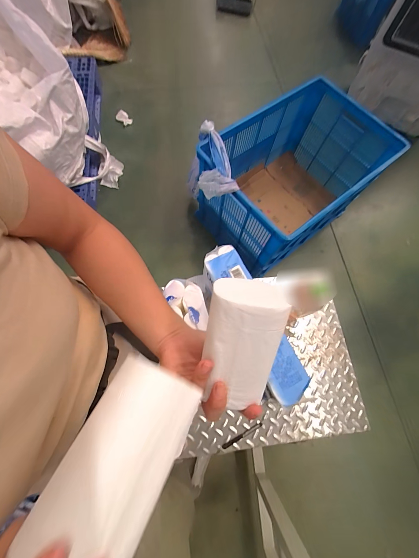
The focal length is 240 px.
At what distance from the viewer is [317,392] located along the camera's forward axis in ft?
2.45

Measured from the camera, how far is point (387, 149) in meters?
1.16

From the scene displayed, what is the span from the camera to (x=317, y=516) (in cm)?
102.6

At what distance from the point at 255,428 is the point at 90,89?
215.9 cm

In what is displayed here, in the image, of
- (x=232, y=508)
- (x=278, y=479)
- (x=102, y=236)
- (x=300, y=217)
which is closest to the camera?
(x=102, y=236)

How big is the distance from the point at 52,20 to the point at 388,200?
248.4 cm

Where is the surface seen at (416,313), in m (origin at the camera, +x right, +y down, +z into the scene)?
(1.142, 0.186, 1.379)

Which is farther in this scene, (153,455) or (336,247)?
(336,247)

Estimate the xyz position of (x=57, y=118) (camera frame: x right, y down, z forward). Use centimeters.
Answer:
(-67.0, -71.4, 105.3)

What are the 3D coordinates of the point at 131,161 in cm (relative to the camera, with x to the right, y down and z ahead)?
(-49.6, -75.7, 153.5)

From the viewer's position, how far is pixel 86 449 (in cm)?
16.7

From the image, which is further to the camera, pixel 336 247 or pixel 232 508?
pixel 336 247

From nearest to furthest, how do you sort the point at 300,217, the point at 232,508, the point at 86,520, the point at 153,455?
the point at 86,520 → the point at 153,455 → the point at 232,508 → the point at 300,217

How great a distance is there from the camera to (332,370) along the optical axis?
0.78 m

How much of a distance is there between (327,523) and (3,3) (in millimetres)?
2535

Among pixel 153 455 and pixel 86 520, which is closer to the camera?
pixel 86 520

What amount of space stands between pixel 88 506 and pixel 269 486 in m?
0.95

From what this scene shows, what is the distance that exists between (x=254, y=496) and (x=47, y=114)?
184.4 centimetres

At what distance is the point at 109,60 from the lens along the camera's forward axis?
5.957 feet

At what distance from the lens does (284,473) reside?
1.13 metres

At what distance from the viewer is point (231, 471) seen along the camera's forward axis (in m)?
1.09

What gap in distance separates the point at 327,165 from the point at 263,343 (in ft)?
5.09

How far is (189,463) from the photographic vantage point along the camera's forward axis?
40.44 inches
